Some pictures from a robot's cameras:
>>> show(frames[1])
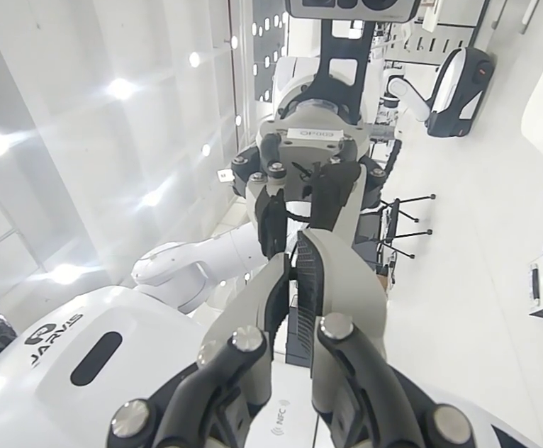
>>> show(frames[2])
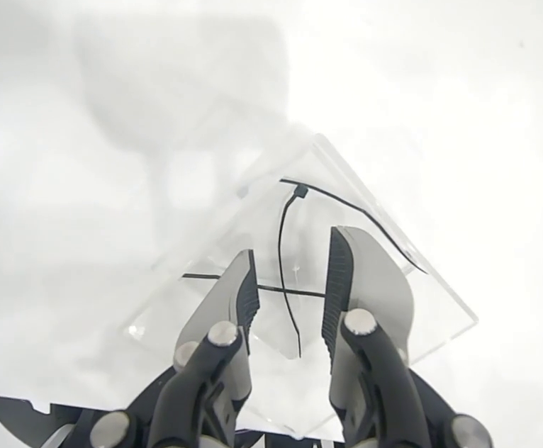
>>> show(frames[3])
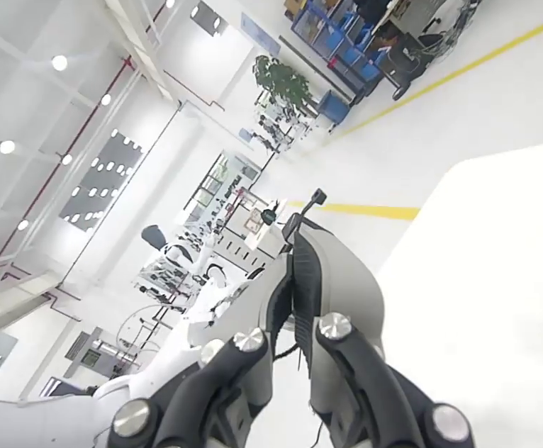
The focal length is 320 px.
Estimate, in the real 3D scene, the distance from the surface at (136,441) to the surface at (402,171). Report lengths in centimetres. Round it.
As the crow flies, the surface at (136,441) to the surface at (402,171) is 284 cm.
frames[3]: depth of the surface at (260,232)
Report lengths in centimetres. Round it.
The distance between the lens and the surface at (260,232) is 298 cm.
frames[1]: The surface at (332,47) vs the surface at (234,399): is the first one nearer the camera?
No
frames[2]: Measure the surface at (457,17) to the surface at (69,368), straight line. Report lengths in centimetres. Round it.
The distance separating the surface at (457,17) and the surface at (69,368) is roughly 24 cm.
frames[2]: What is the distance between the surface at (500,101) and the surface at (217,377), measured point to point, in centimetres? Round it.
The segment joining the surface at (500,101) and the surface at (217,377) has a length of 14 cm.
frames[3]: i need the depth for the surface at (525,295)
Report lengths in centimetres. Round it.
The camera is separated from the surface at (525,295) by 43 cm.
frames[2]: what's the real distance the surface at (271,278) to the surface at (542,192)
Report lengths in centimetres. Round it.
The real-world distance between the surface at (271,278) and the surface at (542,192) is approximately 13 cm.
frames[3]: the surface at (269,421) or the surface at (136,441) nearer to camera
Between the surface at (136,441) and the surface at (269,421), the nearer to the camera turns out to be the surface at (136,441).
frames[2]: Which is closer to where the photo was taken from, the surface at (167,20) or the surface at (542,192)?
Of the two, the surface at (167,20) and the surface at (542,192), the one nearest the camera is the surface at (167,20).
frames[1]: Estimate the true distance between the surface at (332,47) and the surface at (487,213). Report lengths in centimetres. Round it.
A straight line from the surface at (332,47) to the surface at (487,213) would be 232 cm long.
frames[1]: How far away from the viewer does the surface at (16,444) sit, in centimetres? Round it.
The image puts the surface at (16,444) at a depth of 31 cm.
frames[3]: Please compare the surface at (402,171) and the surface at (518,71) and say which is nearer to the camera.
When the surface at (402,171) and the surface at (518,71) are compared by distance to the camera, the closer is the surface at (518,71).
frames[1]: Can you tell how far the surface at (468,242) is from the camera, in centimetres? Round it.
The range from the camera to the surface at (468,242) is 224 cm.
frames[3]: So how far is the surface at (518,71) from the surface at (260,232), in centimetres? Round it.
The Euclidean distance from the surface at (518,71) to the surface at (260,232) measures 222 cm.
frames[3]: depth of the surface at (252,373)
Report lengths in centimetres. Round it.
The surface at (252,373) lies at roughly 8 cm from the camera.
